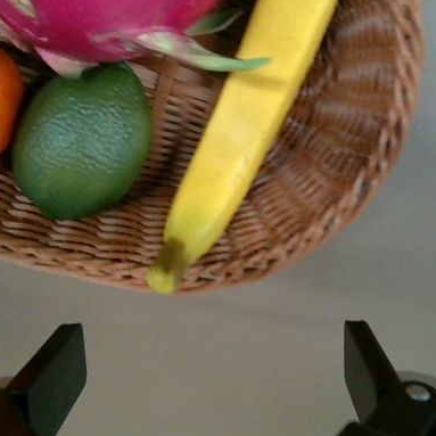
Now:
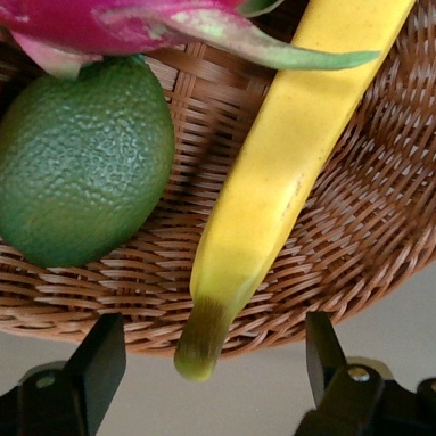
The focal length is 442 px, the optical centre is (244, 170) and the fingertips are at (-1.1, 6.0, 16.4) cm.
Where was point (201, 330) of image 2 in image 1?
[166, 258]
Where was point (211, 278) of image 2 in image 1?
[177, 225]
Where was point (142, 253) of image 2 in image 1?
[131, 215]
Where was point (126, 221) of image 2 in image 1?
[116, 183]
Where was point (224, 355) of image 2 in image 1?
[193, 290]
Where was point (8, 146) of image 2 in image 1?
[31, 126]
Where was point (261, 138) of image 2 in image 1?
[217, 123]
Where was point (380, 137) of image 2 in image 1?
[319, 125]
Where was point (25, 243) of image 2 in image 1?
[42, 197]
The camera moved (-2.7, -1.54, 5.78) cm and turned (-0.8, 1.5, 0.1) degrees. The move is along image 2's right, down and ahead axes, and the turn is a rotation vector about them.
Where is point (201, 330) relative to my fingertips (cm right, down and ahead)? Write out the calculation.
In image 1: (166, 258)
Lens distortion: small
Corrected for the turn = (166, 258) rotated by (0.8, -1.5, -0.1) degrees = (154, 252)
Parallax in y = 252 - 330 = -78 px
Pixels from centre = 252 - 170 = 82 px
Depth = (focal length * move down - pixels from centre * move ahead) / parallax = (442 * (-1.54) - 82 * 5.78) / (-78) = (-680.68 - 473.96) / (-78) = -1154.64 / (-78) = 14.8 cm
Right of the camera = (x - centre x) * depth / focal length = (201 - 244) * 14.8 / 442 = -1.4 cm
Down from the camera = (y - centre y) * depth / focal length = (330 - 170) * 14.8 / 442 = 5.4 cm
From the fingertips = (right, down, depth) - fingertips = (-1.4, 5.4, 14.8) - (-1.1, 6.0, 16.4) = (-0.3, -0.6, -1.6) cm
Between the fingers? yes
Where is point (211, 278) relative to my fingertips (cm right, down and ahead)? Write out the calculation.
In image 1: (177, 225)
Lens distortion: small
Corrected for the turn = (177, 225) rotated by (0.8, -1.5, -0.1) degrees = (165, 219)
Parallax in y = 219 - 278 = -59 px
Pixels from centre = 219 - 170 = 49 px
Depth = (focal length * move down - pixels from centre * move ahead) / parallax = (442 * (-1.54) - 49 * 5.78) / (-59) = (-680.68 - 283.22) / (-59) = -963.9 / (-59) = 16.3 cm
Right of the camera = (x - centre x) * depth / focal length = (211 - 244) * 16.3 / 442 = -1.2 cm
Down from the camera = (y - centre y) * depth / focal length = (278 - 170) * 16.3 / 442 = 4.0 cm
From the fingertips = (right, down, depth) - fingertips = (-1.2, 4.0, 16.3) - (-1.1, 6.0, 16.4) = (-0.1, -2.0, -0.1) cm
Between the fingers? no
